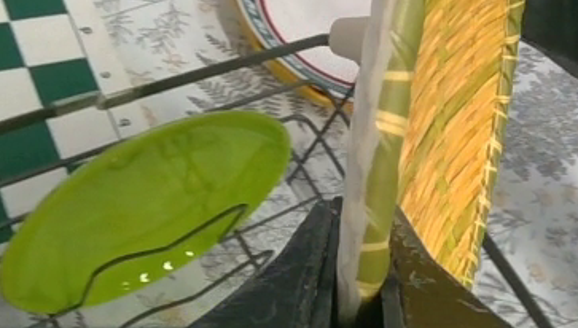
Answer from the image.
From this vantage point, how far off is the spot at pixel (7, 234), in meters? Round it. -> approx. 0.40 meters
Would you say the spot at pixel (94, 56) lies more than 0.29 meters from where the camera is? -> yes
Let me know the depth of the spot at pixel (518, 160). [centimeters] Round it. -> approx. 54 centimeters
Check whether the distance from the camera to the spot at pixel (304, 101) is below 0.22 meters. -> no
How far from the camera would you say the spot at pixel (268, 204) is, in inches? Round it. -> approx. 18 inches
